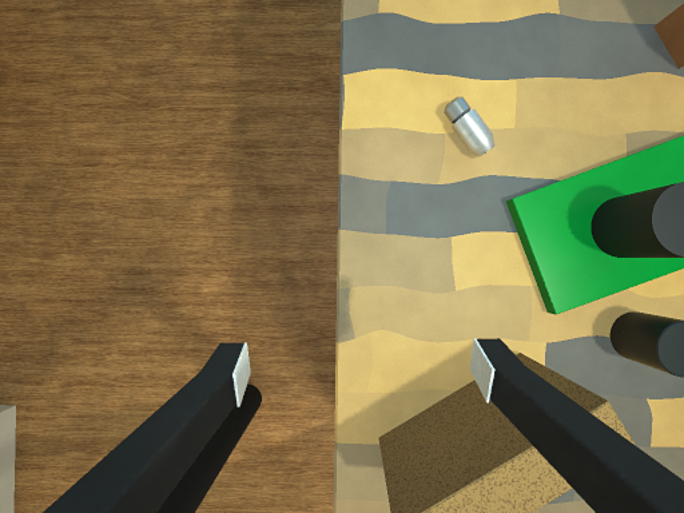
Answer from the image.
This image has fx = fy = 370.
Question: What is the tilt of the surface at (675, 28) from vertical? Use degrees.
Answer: 0°

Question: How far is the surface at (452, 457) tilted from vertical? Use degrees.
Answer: 0°

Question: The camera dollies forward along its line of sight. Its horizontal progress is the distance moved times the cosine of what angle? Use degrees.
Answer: 89°

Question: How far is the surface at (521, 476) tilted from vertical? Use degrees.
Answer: 90°

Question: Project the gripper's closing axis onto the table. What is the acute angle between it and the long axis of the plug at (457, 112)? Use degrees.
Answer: 55°

